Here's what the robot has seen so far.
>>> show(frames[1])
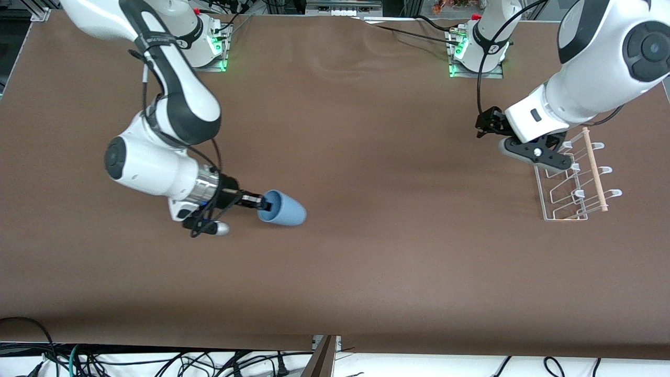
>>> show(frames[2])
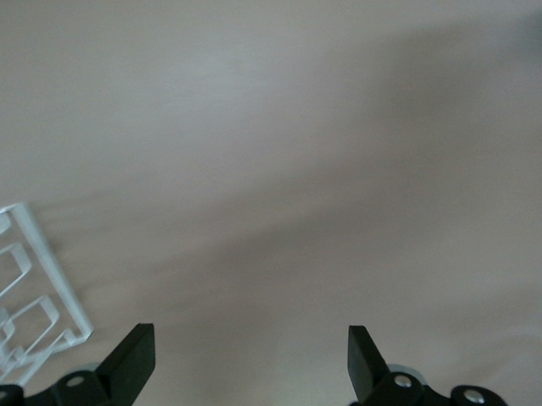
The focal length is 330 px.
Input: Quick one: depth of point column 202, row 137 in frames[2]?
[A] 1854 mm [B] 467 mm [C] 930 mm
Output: [B]
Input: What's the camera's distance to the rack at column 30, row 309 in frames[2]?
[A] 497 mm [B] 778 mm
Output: [A]
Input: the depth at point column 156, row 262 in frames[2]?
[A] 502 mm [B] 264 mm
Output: [A]
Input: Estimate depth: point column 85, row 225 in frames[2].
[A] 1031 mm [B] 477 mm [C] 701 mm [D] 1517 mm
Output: [B]
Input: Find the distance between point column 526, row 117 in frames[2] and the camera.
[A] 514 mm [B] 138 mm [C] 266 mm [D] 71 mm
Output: [A]
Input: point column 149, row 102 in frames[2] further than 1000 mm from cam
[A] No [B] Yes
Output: [A]
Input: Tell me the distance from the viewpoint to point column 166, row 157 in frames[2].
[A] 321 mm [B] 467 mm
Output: [B]
